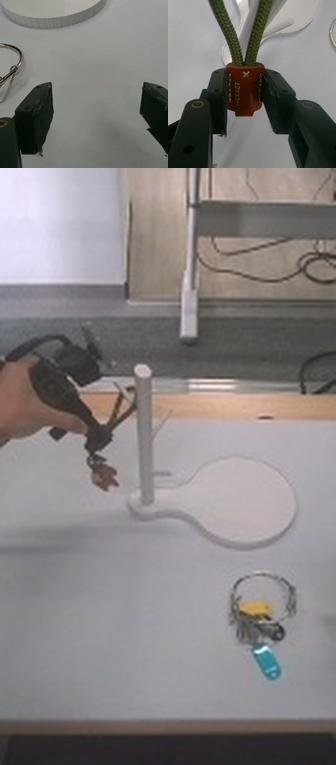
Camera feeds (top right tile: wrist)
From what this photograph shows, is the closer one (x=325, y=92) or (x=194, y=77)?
(x=194, y=77)

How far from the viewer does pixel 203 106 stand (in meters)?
0.072

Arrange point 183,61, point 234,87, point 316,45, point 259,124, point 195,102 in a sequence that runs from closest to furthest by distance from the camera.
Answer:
point 195,102 < point 234,87 < point 183,61 < point 259,124 < point 316,45

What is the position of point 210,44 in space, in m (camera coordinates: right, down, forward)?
(-0.073, -0.069, 0.260)

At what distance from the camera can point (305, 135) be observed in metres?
0.064

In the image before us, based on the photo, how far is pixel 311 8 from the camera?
291 mm

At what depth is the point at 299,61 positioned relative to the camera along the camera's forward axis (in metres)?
0.296

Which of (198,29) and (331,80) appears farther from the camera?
(331,80)

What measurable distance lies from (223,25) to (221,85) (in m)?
0.035

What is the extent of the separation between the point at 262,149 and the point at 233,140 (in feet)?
0.180

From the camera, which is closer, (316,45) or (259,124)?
(259,124)

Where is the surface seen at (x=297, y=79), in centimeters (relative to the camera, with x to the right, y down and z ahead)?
(8.4, -0.8, 29.4)

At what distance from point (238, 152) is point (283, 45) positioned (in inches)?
8.23

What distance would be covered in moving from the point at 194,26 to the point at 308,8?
0.682 ft

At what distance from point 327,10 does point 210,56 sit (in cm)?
24.6

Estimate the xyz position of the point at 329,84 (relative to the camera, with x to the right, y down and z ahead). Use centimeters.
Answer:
(14.9, 0.1, 31.0)

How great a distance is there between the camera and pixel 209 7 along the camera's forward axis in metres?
0.263

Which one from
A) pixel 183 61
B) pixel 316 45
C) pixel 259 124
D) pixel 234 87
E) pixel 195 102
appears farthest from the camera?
pixel 316 45

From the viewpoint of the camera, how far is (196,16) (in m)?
0.257

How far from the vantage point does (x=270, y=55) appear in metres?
0.284

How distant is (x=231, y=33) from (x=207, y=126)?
5.7 cm

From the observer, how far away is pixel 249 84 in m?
0.097

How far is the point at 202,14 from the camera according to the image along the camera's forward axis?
259 millimetres
